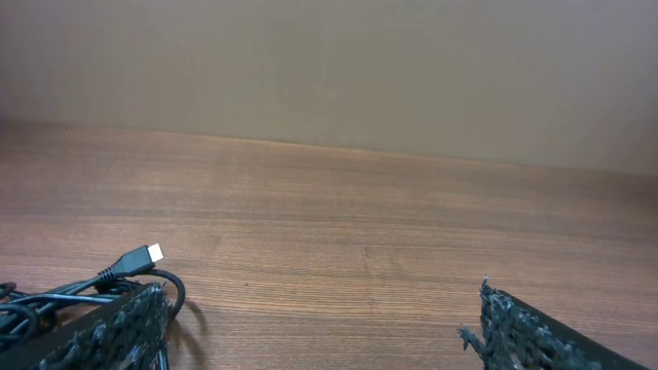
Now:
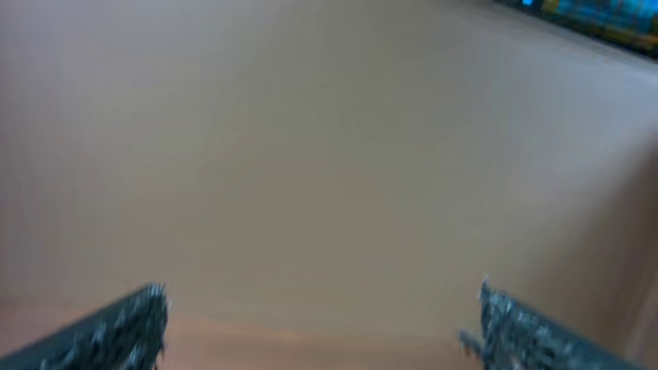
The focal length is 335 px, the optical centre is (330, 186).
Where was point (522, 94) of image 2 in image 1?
out of view
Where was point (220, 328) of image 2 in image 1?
[283, 145]
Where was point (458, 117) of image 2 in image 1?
out of view
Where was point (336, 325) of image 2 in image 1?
[418, 141]
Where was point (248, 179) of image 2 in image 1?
out of view
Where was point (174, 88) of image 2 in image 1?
out of view
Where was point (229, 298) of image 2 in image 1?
[290, 111]
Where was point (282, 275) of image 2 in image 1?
[350, 79]
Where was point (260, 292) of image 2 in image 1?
[325, 102]
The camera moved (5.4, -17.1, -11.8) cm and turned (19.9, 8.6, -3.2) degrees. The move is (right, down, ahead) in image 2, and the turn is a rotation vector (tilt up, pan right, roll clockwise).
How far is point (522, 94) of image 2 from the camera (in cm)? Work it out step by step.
Same point in image 1: out of view, so can't triangulate
Estimated depth ≈ 69.8 cm
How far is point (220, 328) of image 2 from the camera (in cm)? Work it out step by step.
Same point in image 1: (283, 145)
Lens distortion: small
With the camera's turn undone = (283, 145) rotated by (-19.9, -8.6, 3.2) degrees = (228, 259)
Shift in y = 259 − 328 = -69 px
Pixels from centre = 259 − 186 = 73 px
Depth = (focal length × move down − pixels from centre × move ahead) ÷ shift = (335 × (-17.1) − 73 × (-11.8)) ÷ (-69) = (-5728.5 − (-861.4)) ÷ (-69) = -4867.1 ÷ (-69) = 70.5 cm
